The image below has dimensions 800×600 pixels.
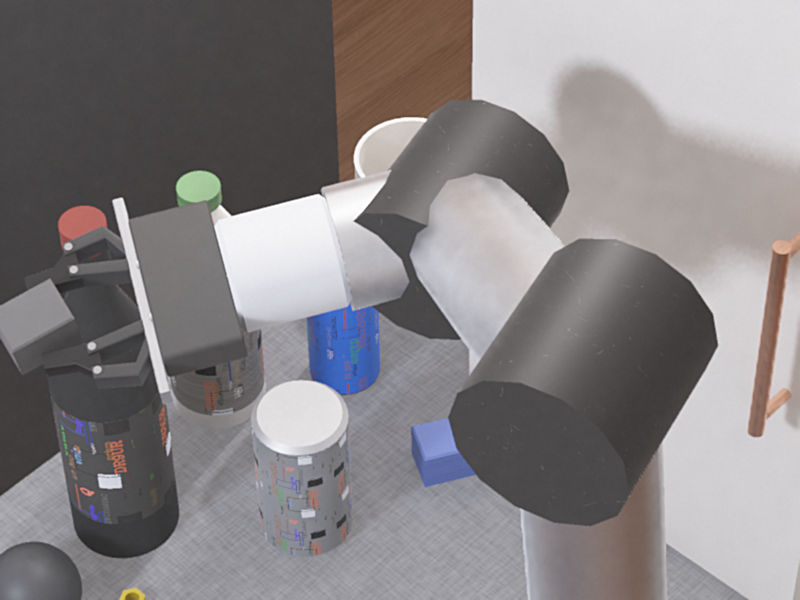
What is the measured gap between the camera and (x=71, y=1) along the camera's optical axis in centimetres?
217.6

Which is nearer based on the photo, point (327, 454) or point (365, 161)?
point (327, 454)

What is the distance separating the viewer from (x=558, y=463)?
1.207 meters

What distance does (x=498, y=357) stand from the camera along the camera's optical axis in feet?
3.942

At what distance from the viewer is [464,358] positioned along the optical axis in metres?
1.923

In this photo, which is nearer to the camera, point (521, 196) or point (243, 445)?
point (521, 196)

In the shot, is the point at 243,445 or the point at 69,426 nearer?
the point at 69,426

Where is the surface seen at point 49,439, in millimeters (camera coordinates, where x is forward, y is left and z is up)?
(2499, 342, -136)

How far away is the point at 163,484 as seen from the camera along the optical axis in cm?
177.0

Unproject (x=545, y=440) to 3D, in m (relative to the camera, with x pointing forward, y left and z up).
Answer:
(1.200, -0.068, -0.066)

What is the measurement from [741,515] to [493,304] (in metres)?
0.490

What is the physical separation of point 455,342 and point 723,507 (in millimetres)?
295

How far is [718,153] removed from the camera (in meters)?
1.510

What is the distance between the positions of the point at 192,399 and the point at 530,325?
0.687 m

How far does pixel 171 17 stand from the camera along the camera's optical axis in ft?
7.518

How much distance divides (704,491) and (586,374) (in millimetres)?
566

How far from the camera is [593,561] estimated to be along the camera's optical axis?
4.207 ft

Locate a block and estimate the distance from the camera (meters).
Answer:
[37,326], 1.435 meters
